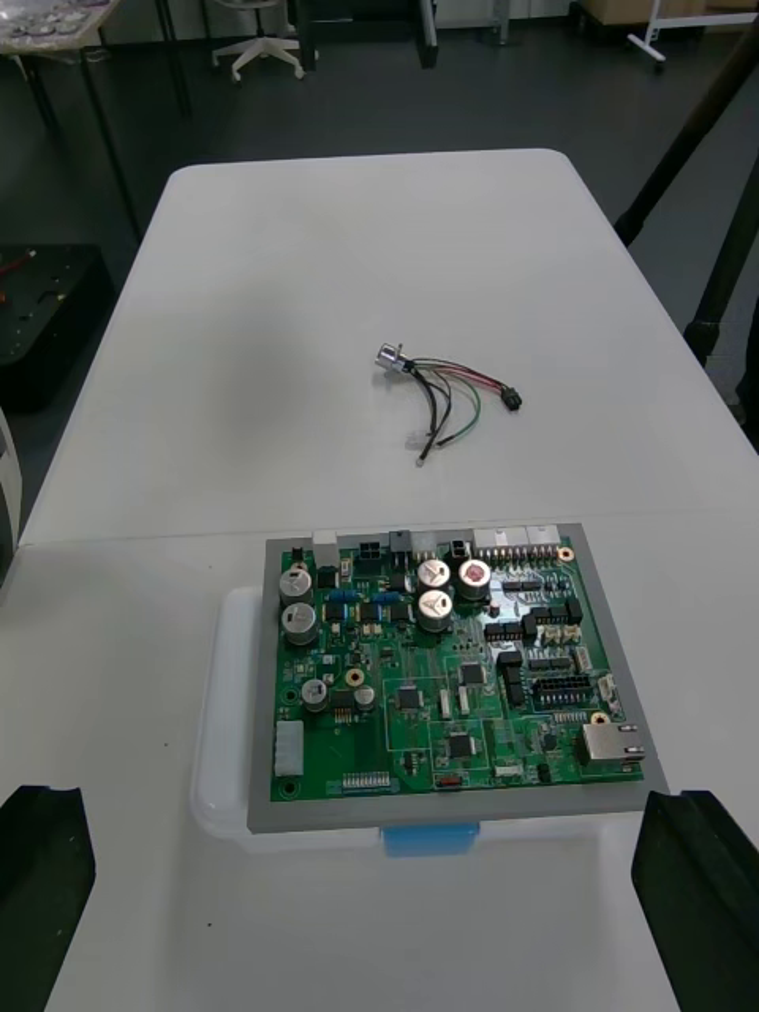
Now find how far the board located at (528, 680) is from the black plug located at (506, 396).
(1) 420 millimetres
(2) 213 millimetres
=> 1
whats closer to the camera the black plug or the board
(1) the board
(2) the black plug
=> 1
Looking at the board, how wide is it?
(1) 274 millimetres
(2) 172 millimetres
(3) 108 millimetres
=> 2
